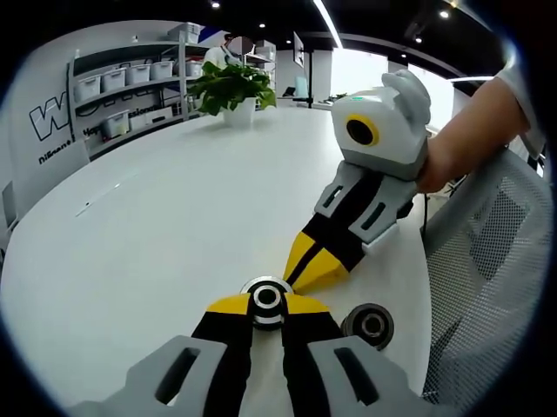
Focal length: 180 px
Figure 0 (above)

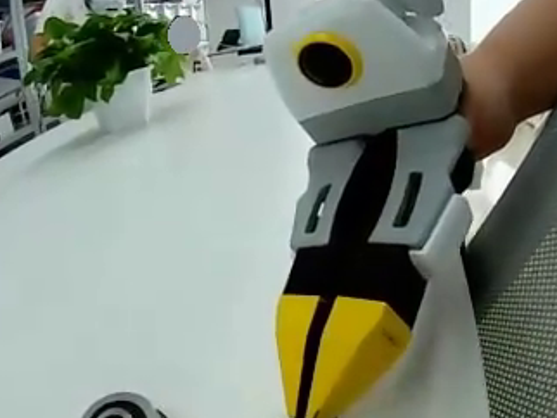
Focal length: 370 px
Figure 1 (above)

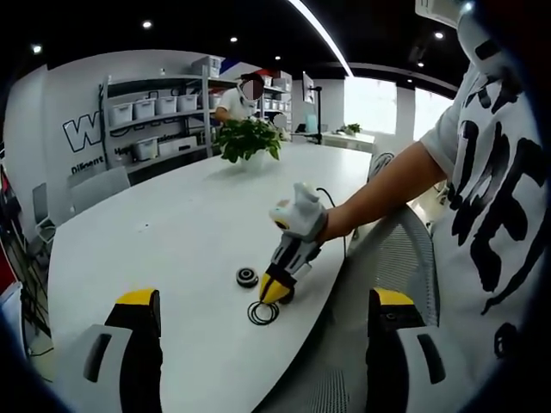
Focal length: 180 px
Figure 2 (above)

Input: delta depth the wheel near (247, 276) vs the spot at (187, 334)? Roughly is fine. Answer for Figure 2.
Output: approx. 10 cm
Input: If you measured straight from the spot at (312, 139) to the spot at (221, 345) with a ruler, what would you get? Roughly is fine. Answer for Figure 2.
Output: approx. 233 cm
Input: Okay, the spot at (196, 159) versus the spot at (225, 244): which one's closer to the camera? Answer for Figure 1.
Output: the spot at (225, 244)
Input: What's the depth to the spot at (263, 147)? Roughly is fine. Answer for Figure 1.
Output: approx. 48 cm
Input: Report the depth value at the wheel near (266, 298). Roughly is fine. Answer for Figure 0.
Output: approx. 13 cm
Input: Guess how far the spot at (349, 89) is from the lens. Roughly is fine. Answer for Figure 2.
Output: approx. 426 cm
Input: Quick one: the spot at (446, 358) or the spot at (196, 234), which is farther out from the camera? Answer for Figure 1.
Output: the spot at (196, 234)
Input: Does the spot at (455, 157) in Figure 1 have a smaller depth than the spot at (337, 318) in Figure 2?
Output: yes
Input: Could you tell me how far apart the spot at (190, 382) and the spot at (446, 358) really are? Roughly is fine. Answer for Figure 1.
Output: approx. 13 cm
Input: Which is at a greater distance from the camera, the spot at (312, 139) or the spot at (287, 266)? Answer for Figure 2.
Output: the spot at (312, 139)
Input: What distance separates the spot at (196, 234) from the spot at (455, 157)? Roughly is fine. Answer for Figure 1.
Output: approx. 22 cm
